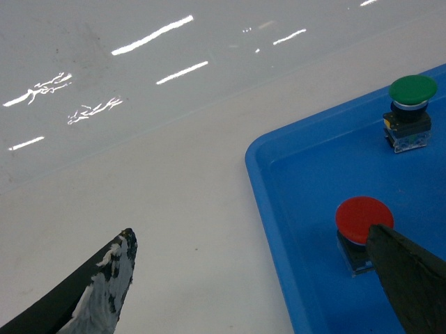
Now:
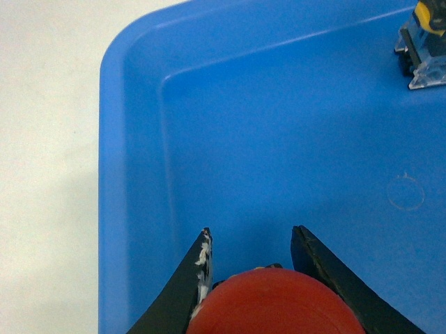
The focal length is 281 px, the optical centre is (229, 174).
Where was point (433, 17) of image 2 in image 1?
[390, 124]
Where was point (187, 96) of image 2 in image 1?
[283, 169]
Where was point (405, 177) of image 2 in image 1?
[400, 191]
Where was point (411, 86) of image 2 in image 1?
[395, 152]
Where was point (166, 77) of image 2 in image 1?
[271, 162]
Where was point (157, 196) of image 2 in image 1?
[280, 214]
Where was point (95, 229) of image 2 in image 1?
[249, 235]
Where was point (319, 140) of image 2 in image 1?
[354, 181]
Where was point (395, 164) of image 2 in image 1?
[394, 186]
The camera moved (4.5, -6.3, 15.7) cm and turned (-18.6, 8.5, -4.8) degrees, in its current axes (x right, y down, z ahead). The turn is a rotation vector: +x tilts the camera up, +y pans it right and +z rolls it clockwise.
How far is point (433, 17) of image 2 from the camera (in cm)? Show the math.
Match in image 1: (390, 124)
Lens distortion: small
With the camera's turn undone = (390, 124) rotated by (18.6, -8.5, 4.8) degrees = (360, 42)
Parallax in x = 360 - 433 = -73 px
Pixels from centre = 360 - 229 = 131 px
Depth = (focal length * move right - pixels from centre * move ahead) / parallax = (281 * 4.5 - 131 * 15.7) / (-73) = (1264.5 - 2056.7) / (-73) = -792.2 / (-73) = 10.9 cm
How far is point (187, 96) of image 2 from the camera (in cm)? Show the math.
Match in image 1: (283, 169)
Lens distortion: small
With the camera's turn undone = (283, 169) rotated by (18.6, -8.5, 4.8) degrees = (246, 78)
Parallax in x = 246 - 187 = 59 px
Pixels from centre = 246 - 229 = 17 px
Depth = (focal length * move right - pixels from centre * move ahead) / parallax = (281 * 4.5 - 17 * 15.7) / 59 = (1264.5 - 266.9) / 59 = 997.6 / 59 = 16.9 cm
